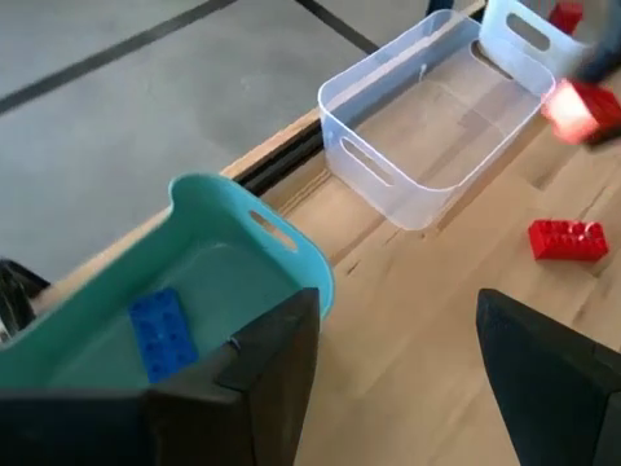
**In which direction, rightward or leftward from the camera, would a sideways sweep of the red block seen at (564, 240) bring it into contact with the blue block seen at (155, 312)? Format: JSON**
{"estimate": "leftward"}

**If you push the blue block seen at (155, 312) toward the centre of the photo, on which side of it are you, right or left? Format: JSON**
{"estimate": "left"}

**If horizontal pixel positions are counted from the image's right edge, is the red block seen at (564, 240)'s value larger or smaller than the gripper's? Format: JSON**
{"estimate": "smaller"}

